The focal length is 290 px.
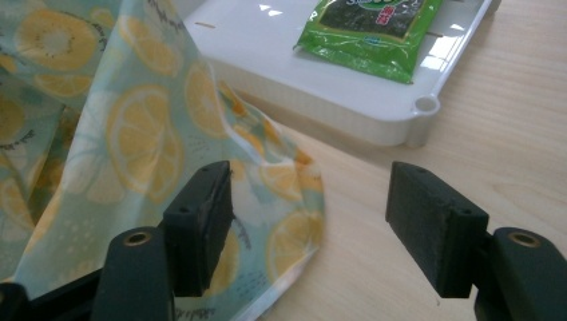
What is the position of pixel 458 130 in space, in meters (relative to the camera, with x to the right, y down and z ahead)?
(0.128, -0.022, 0.212)

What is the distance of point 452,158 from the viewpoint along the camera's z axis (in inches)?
7.95

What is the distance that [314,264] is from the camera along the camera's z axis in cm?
18.5

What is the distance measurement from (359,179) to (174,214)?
0.161 m

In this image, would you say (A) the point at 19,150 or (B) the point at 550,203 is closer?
(B) the point at 550,203

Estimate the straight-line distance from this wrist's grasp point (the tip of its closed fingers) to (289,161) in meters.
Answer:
0.095

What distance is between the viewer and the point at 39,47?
8.37 inches

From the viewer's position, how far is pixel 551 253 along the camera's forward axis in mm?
60

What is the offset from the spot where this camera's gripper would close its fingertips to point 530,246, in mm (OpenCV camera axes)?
(45, 12, -50)

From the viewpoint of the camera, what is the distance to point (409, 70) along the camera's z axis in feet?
0.777

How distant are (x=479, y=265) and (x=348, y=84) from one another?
20.6 centimetres

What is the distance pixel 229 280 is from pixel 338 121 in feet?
0.431

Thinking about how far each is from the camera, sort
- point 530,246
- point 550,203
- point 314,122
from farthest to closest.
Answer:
point 314,122 → point 550,203 → point 530,246

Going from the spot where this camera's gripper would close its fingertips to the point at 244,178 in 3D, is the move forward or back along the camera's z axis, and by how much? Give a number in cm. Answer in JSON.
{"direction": "forward", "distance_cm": 7.0}

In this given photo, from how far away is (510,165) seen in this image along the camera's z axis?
191 mm

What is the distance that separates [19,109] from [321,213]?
0.275m

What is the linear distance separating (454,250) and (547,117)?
203 millimetres

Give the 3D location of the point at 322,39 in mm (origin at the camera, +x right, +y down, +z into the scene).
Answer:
(37, -111, 267)

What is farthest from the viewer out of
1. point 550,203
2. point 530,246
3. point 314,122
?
point 314,122

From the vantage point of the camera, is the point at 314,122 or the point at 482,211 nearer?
the point at 482,211

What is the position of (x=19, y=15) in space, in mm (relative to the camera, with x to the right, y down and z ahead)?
(-186, -102, 205)

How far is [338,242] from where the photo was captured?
0.620 ft

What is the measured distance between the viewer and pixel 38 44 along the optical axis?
21.2cm

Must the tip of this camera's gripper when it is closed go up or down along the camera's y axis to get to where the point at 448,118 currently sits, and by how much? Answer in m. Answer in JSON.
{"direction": "up", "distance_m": 0.038}

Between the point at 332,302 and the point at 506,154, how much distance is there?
0.500ft

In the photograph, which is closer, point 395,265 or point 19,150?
point 395,265

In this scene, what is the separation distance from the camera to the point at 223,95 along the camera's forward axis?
23.3 centimetres
